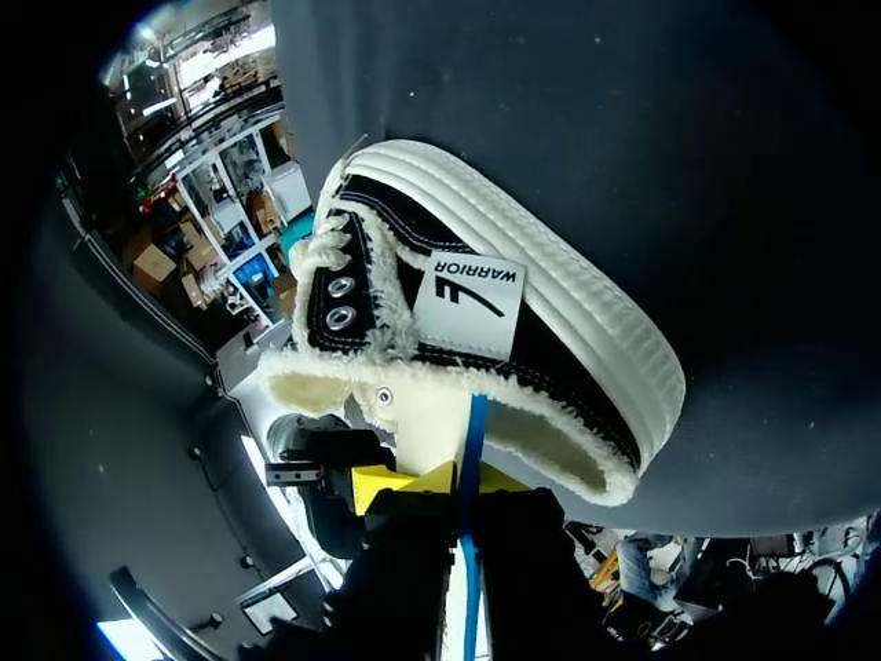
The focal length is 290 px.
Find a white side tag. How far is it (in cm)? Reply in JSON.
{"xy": [465, 309], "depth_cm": 9.4}
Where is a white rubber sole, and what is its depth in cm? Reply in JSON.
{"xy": [613, 338], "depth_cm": 8.7}
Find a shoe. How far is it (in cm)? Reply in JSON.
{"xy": [585, 384], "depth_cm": 8.5}
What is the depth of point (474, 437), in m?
0.097
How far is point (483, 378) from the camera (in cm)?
8.5
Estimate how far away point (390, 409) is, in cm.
14.8
